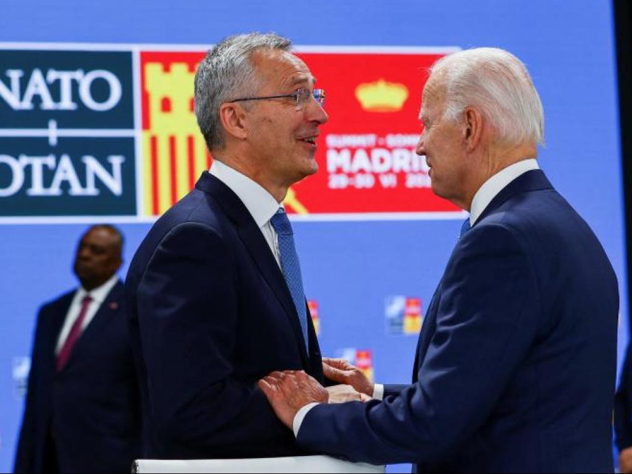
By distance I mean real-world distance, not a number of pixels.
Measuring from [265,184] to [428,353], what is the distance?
3.14ft

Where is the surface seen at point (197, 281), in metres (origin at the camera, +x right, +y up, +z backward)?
(-0.23, -0.09, -4.24)

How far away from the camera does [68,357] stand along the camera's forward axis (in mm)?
9364

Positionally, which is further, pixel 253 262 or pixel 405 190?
pixel 405 190

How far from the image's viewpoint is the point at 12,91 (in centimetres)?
927

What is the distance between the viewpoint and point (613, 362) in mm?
4213

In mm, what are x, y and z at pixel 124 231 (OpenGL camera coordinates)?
(-819, 22, -9487)

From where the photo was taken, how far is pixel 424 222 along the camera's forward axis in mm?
9917

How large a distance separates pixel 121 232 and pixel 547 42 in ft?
7.25

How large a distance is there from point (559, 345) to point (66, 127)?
555 cm

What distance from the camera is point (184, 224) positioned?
4.34 m

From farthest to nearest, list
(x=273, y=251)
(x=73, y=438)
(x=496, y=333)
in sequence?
(x=73, y=438) → (x=273, y=251) → (x=496, y=333)

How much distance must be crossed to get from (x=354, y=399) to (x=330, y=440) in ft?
1.26

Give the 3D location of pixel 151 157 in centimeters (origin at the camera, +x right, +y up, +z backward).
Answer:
(-69, 34, -938)

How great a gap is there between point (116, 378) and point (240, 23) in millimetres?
1691

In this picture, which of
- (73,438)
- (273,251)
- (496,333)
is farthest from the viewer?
(73,438)

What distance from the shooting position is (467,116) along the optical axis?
4317 mm

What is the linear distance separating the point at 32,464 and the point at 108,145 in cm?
137

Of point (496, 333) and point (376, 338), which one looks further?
point (376, 338)

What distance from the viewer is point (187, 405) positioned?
4198mm

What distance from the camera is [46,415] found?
924 cm

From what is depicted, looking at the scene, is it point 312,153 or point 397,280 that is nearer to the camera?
point 312,153

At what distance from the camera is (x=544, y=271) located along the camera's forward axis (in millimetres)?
3957
